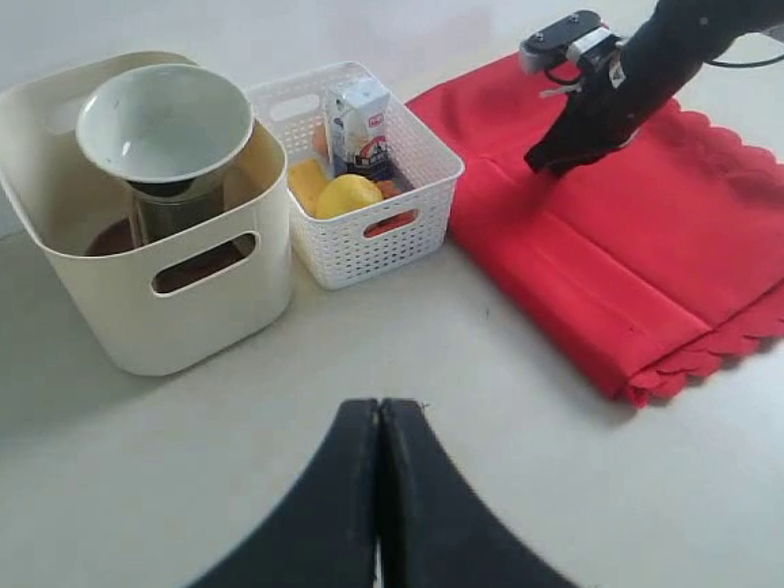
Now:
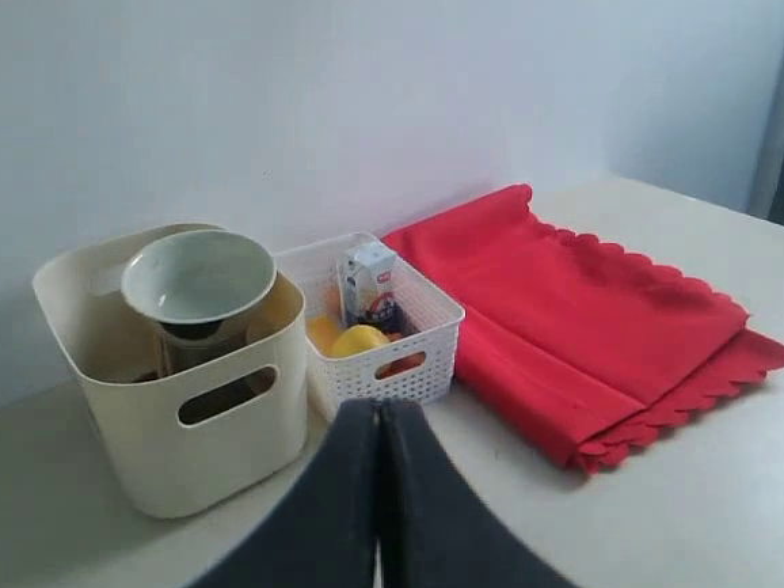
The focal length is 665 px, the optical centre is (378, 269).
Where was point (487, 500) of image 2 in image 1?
[476, 363]
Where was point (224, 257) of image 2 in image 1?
[194, 97]
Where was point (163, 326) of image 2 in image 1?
[129, 183]
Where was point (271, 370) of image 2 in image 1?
[251, 236]
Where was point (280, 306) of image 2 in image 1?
[258, 157]
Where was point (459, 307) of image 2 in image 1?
[458, 159]
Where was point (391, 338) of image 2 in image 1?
[382, 189]
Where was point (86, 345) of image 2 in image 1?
[47, 193]
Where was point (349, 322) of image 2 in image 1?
[337, 167]
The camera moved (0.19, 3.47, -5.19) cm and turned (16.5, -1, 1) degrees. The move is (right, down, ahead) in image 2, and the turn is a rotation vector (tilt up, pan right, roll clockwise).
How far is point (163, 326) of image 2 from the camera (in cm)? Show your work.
In image 1: (129, 183)
Lens distortion: small
With the camera's turn undone = (129, 183) rotated by (-16.5, 1, -1) degrees = (141, 380)
Shift in y = 380 − 326 = 54 px
Pixels from centre = 380 − 269 = 111 px
Depth = (focal length × move down − pixels from centre × move ahead) / shift = (665 × 3.47 − 111 × (-5.19)) / 54 = (2307.55 − (-576.09)) / 54 = 2883.64 / 54 = 53.4 cm
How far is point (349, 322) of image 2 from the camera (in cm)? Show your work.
In image 1: (337, 167)
Lens distortion: small
With the camera's turn undone = (337, 167) rotated by (-16.5, 1, -1) degrees = (349, 360)
Shift in y = 360 − 322 = 38 px
Pixels from centre = 360 − 269 = 91 px
Depth = (focal length × move down − pixels from centre × move ahead) / shift = (665 × 3.47 − 91 × (-5.19)) / 38 = (2307.55 − (-472.29)) / 38 = 2779.84 / 38 = 73.2 cm
